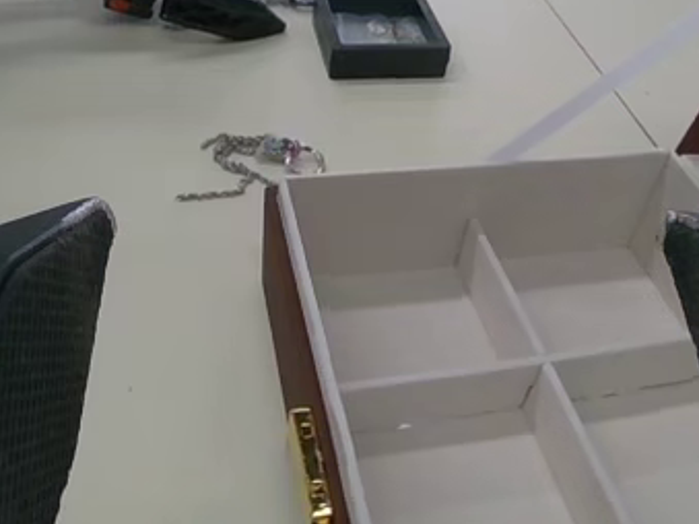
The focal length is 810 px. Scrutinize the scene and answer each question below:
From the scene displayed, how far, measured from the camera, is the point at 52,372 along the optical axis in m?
0.081

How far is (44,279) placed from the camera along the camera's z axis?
79 mm

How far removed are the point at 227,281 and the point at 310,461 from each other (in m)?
0.119

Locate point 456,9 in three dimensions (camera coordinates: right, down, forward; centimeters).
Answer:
(6.9, -16.3, 50.7)

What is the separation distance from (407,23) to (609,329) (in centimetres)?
23.0

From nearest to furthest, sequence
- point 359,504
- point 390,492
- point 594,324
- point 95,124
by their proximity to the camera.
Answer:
point 359,504
point 390,492
point 594,324
point 95,124

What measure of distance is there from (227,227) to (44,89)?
0.461ft

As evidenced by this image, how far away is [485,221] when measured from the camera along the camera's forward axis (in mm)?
325

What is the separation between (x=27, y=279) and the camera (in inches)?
2.95

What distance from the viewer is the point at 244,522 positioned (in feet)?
0.857

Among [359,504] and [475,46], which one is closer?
[359,504]

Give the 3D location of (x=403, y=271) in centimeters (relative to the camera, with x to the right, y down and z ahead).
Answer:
(2.1, 0.3, 33.3)

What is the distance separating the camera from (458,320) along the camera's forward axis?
31.9cm

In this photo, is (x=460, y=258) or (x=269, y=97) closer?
(x=460, y=258)

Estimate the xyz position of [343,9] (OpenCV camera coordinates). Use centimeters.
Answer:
(-0.4, -15.3, 47.5)

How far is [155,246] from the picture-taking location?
13.34 inches

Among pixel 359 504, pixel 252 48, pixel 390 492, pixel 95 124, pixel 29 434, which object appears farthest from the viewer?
pixel 252 48

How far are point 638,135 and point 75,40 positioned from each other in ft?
1.026

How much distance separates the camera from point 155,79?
42.3cm

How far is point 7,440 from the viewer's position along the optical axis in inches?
2.78

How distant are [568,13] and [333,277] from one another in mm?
293

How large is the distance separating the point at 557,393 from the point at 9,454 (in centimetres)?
22.2

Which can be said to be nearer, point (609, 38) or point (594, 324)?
point (594, 324)
